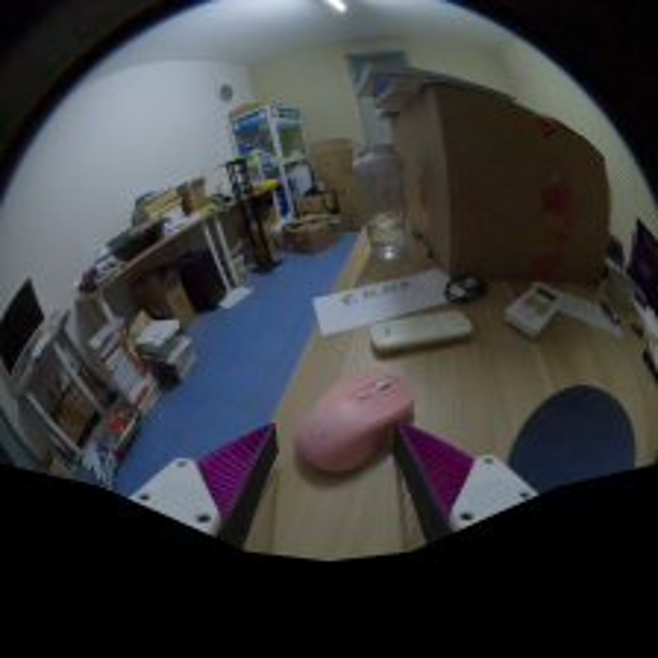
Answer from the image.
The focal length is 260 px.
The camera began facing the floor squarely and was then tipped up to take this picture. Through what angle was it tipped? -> 52°.
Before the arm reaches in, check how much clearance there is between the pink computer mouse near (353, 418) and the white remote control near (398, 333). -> 0.060m.
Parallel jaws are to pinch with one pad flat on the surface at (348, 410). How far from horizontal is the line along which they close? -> 83°.
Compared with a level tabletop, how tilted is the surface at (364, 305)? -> 1°.
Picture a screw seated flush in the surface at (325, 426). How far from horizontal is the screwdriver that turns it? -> 70°.
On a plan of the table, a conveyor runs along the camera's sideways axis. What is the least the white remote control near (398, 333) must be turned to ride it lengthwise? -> 2°.
